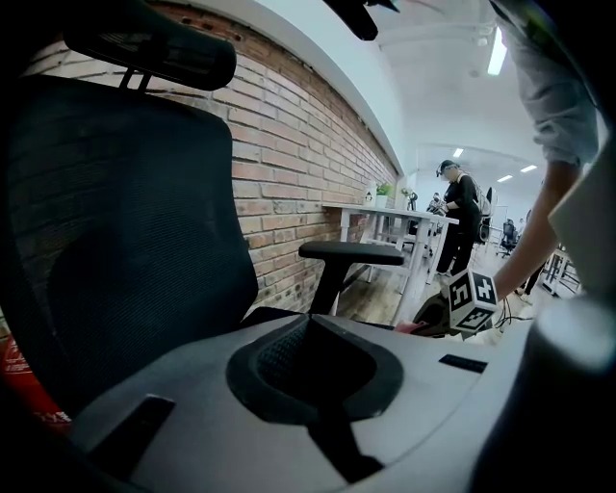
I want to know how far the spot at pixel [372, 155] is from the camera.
Close to 120.7 cm.
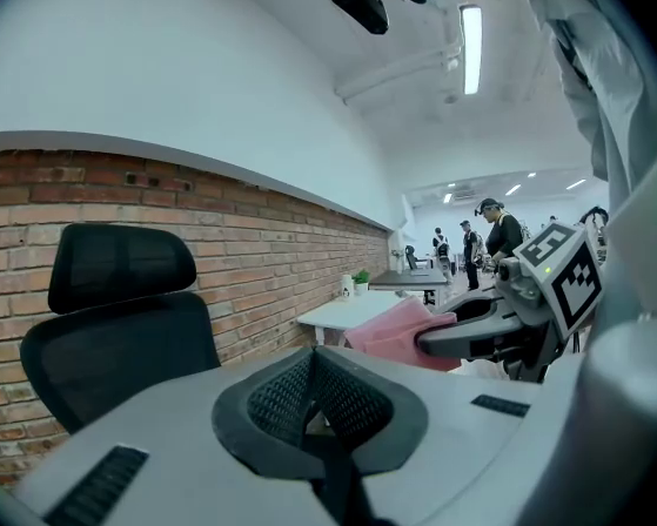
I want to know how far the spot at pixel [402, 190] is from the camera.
Close to 282.6 cm.
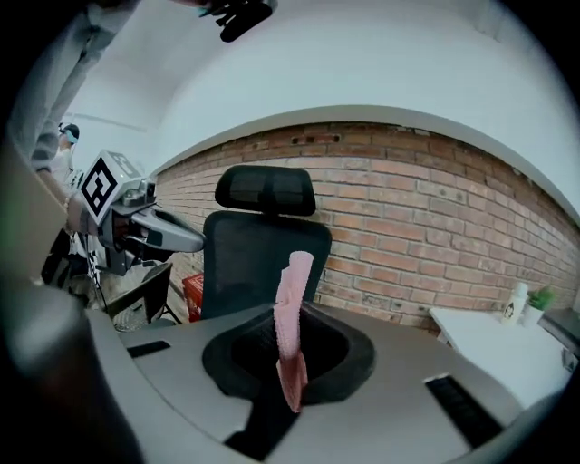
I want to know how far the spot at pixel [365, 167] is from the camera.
Close to 49.9 cm.
